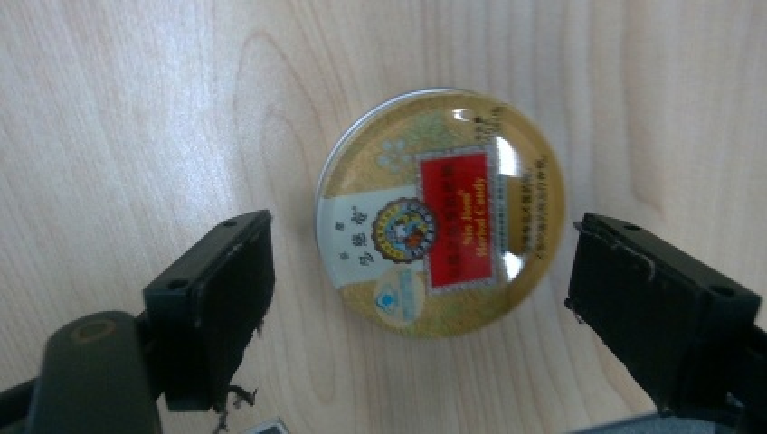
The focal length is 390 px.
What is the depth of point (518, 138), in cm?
10.3
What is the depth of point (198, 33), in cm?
10.6
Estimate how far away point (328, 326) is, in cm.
13.7
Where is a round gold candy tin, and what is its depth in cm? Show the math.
Pixel: (440, 210)
Edge pixels: (317, 212), (563, 212)
Span in pixels = 563 - 317 = 246 px
Real span ~ 6.9 cm
Depth = focal length * real span / span in pixels = 390 * 6.9 / 246 = 10.9 cm
